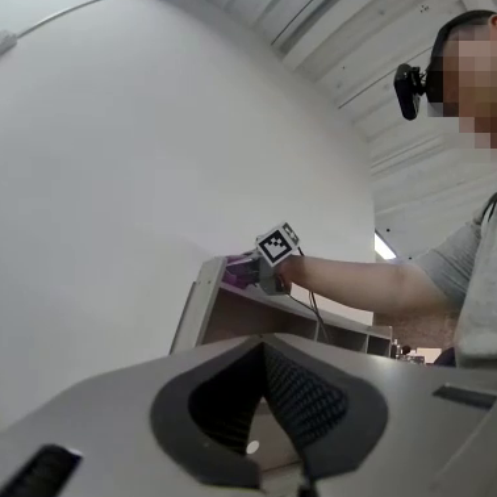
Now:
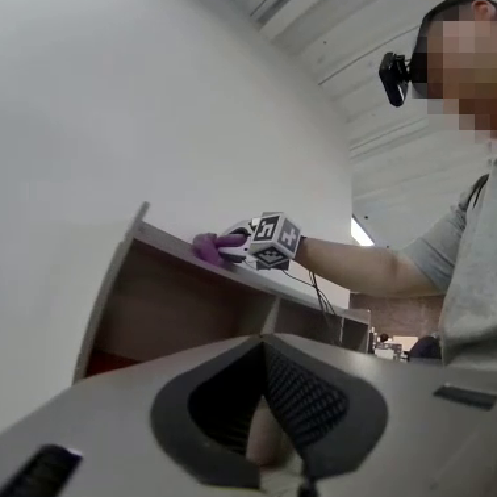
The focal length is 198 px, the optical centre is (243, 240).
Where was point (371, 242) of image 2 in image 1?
[393, 255]
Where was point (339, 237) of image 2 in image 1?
[363, 259]
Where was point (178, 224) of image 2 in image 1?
hidden
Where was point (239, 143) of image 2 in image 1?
[277, 185]
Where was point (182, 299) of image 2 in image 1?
[239, 324]
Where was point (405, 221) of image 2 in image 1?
[426, 233]
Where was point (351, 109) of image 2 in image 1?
[371, 130]
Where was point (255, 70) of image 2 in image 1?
[283, 106]
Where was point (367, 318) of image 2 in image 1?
[389, 334]
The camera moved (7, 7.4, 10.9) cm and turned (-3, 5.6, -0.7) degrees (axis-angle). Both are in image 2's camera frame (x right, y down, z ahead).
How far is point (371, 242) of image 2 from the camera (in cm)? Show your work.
Match in image 1: (393, 255)
Lens distortion: too large to triangulate
Depth by eye ≈ 230.8 cm
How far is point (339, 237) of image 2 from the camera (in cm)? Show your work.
Match in image 1: (363, 259)
Lens distortion: too large to triangulate
Depth by eye ≈ 94.4 cm
